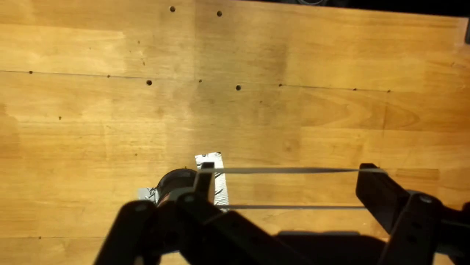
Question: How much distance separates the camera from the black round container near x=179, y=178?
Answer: approximately 18.7 in

